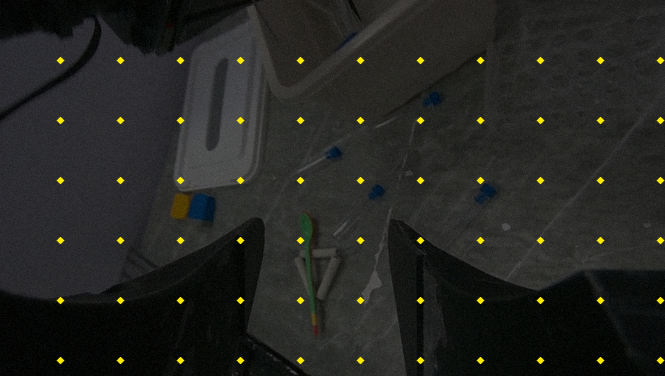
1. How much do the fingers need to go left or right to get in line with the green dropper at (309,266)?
From here, 2.9 centimetres left.
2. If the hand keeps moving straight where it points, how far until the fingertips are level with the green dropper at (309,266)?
About 10.6 centimetres, forward only.
